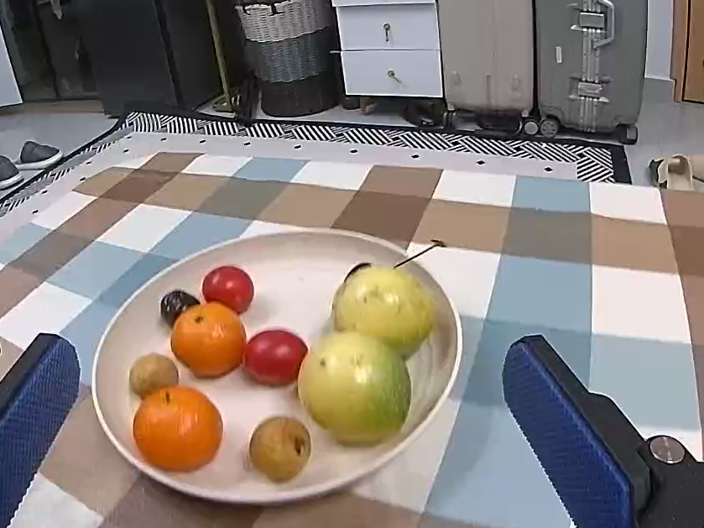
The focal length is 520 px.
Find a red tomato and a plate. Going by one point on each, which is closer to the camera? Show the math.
Red tomato: at (226, 283), depth ≈ 30.5 cm
Plate: at (297, 271), depth ≈ 34.2 cm
Depths: 30.5 < 34.2
Closer: red tomato
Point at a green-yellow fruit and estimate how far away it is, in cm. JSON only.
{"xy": [352, 381], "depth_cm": 20.2}
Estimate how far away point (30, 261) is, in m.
0.418
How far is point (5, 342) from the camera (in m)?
0.323
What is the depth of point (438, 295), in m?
0.272
